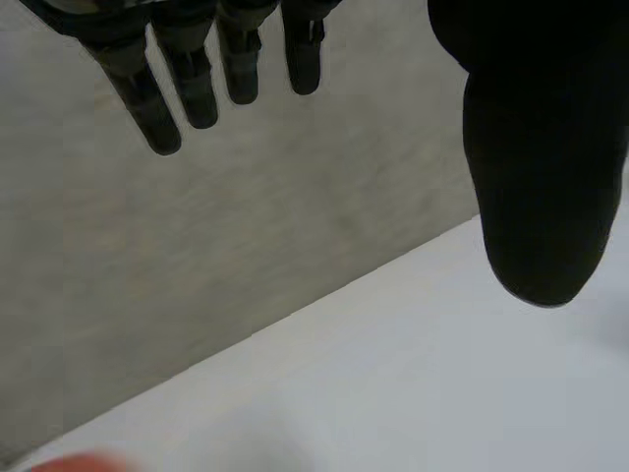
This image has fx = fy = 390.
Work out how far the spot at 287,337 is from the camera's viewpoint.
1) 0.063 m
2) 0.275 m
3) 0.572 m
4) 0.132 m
3) 0.572 m

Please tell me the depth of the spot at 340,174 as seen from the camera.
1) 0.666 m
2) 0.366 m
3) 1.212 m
1) 0.666 m

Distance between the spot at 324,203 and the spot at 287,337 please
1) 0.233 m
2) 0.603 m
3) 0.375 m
1) 0.233 m

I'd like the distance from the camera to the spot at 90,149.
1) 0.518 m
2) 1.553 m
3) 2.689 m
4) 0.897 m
1) 0.518 m

